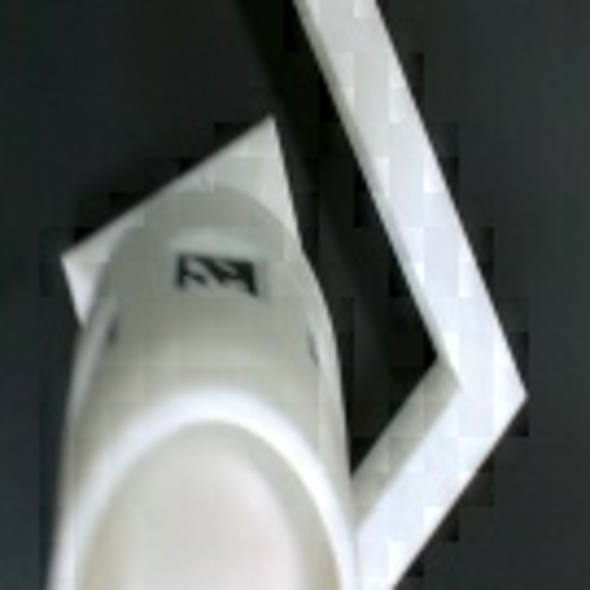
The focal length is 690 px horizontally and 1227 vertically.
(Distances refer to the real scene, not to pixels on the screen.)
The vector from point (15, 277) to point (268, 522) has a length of 164 millimetres.
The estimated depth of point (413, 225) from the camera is 259 millimetres.
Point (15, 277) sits 275 millimetres from the camera.
